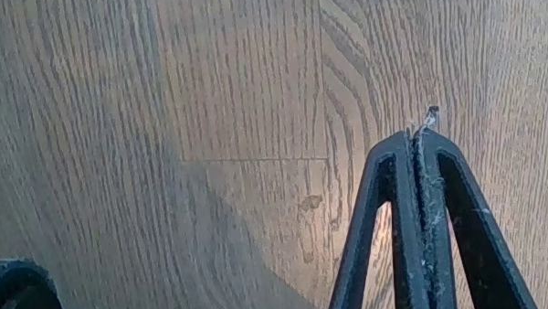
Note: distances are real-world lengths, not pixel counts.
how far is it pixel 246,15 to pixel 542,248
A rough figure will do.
Roughly 30 centimetres in a straight line.
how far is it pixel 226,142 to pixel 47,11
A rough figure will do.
Roughly 16 centimetres in a straight line.
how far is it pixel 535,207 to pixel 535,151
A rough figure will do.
Roughly 5 centimetres in a straight line.
